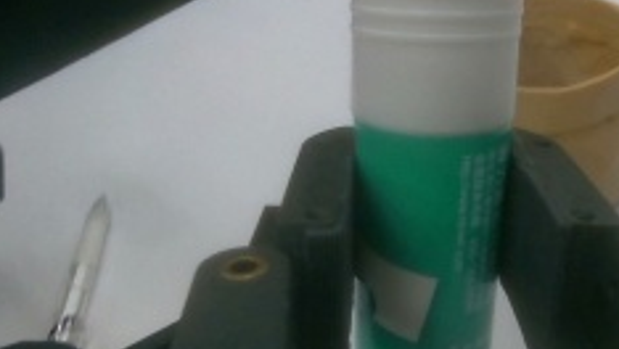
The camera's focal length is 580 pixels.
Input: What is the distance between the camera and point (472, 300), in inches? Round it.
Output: 3 in.
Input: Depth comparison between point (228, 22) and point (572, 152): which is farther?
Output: Point (228, 22).
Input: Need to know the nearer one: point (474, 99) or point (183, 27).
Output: Point (474, 99).
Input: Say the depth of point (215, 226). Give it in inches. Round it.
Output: 12 in.
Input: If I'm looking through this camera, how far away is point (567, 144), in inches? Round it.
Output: 8 in.
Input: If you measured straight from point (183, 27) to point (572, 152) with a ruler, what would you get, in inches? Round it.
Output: 15 in.
